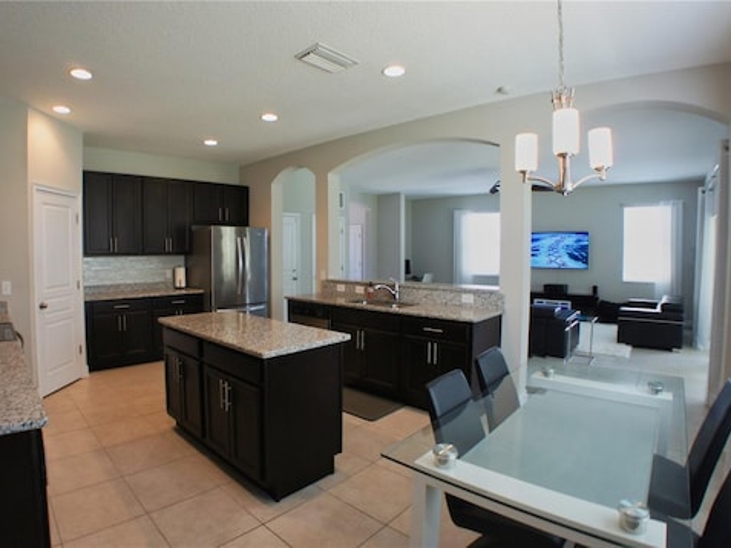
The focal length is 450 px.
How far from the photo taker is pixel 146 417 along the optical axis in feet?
12.0

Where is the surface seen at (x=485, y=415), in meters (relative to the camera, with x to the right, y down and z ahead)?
(0.57, 0.68, 2.22)

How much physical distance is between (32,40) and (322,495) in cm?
322

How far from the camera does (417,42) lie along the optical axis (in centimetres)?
277

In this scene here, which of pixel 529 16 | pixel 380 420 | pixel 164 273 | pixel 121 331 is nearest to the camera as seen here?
pixel 529 16

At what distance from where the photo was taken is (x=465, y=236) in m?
11.2

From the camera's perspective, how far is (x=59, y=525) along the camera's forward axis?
7.20 feet

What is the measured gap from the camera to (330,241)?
17.6 ft

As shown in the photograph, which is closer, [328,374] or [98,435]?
[328,374]

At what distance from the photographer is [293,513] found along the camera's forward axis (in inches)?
94.0

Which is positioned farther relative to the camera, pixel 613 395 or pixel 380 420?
pixel 380 420

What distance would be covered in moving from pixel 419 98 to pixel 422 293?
6.07 feet

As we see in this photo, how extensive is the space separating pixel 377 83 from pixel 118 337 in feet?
13.3

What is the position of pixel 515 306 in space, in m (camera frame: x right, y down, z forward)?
(1.28, 0.28, 3.98)

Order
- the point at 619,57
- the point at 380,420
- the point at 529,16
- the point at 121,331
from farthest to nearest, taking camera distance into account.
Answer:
the point at 121,331 > the point at 380,420 > the point at 619,57 > the point at 529,16

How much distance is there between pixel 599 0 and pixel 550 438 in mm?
2161

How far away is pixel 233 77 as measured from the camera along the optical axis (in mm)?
3257

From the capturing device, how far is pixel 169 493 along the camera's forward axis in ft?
8.31

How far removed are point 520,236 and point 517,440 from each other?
229 centimetres

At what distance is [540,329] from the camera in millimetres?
6138

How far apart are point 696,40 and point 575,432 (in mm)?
2452

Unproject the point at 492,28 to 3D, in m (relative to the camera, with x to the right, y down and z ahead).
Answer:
(0.72, -1.40, 2.63)

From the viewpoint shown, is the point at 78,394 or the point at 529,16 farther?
the point at 78,394
